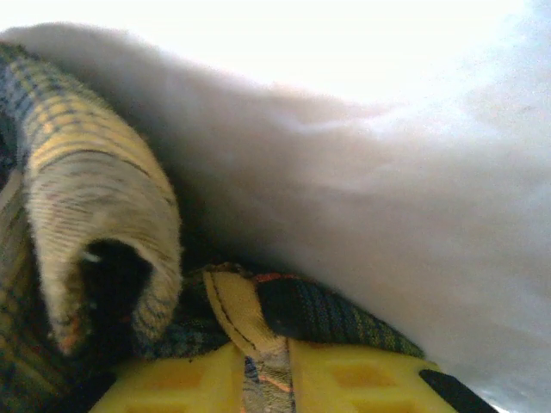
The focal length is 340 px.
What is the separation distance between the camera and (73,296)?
56mm

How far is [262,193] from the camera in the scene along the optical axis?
0.073 metres

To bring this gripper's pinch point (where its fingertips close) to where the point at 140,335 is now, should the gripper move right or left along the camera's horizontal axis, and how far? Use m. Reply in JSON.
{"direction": "left", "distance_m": 0.026}

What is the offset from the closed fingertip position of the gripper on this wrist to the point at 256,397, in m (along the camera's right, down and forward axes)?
(-0.005, 0.008, -0.015)

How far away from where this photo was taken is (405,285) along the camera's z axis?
0.206ft

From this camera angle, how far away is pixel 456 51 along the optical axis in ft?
0.125

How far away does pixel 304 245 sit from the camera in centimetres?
7.4

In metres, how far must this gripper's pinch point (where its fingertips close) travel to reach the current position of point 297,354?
0.027

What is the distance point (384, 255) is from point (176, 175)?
0.167 ft

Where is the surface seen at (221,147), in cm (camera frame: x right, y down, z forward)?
(-1.1, -1.3, 7.1)

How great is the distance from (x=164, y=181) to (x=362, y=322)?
4.9 cm

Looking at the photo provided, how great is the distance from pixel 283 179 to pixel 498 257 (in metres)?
0.038

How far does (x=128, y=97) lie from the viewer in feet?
0.254

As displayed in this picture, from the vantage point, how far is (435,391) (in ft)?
0.190

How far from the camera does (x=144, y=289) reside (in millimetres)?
61

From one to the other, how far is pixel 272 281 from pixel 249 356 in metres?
0.016

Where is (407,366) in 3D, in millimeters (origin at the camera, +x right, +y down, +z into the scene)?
(26, 31, 67)

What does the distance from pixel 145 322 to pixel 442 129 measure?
0.192 ft

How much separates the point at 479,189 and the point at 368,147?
0.016 m

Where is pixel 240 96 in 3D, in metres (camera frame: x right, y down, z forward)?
(-0.006, -0.021, 0.062)

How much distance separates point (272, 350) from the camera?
6.9cm
